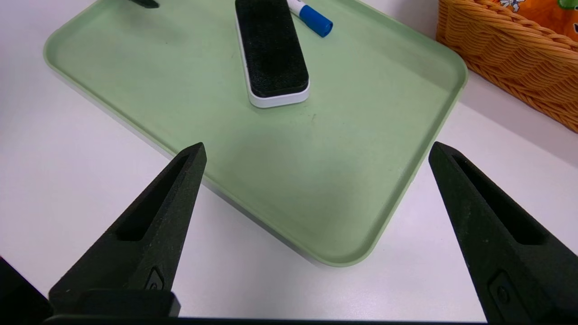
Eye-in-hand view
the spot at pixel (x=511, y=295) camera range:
3 inches
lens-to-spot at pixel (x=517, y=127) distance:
12 inches
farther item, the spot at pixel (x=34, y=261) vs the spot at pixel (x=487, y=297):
The spot at pixel (x=34, y=261)
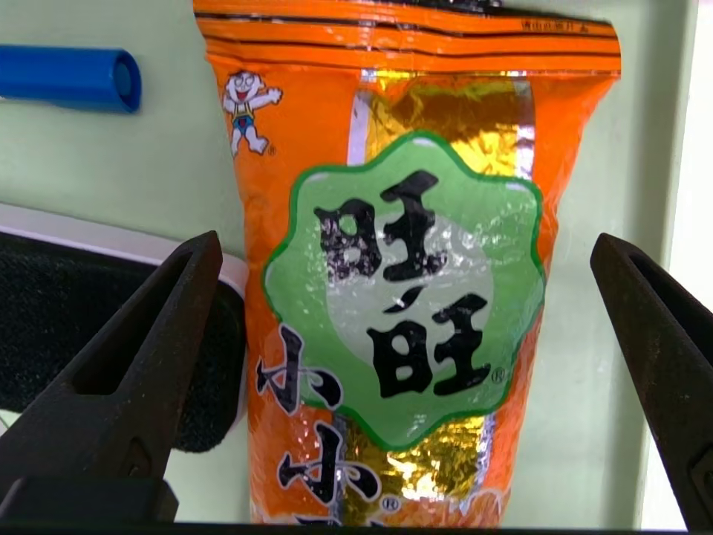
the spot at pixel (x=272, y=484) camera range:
5 inches
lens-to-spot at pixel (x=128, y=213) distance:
6 inches
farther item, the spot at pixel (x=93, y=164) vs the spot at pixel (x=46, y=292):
The spot at pixel (x=93, y=164)
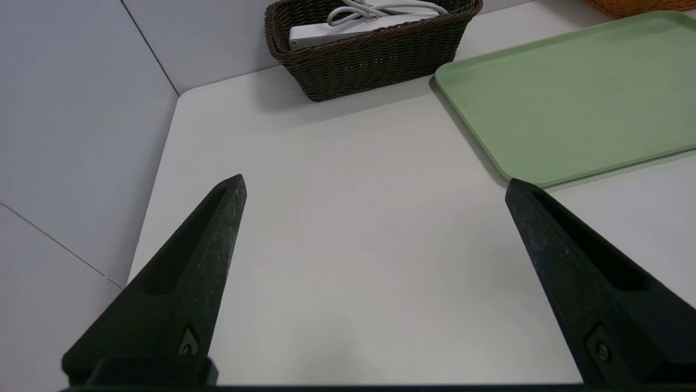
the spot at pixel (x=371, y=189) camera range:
16 inches
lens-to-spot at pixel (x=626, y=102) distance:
17 inches
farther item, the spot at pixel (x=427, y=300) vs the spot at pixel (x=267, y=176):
The spot at pixel (x=267, y=176)
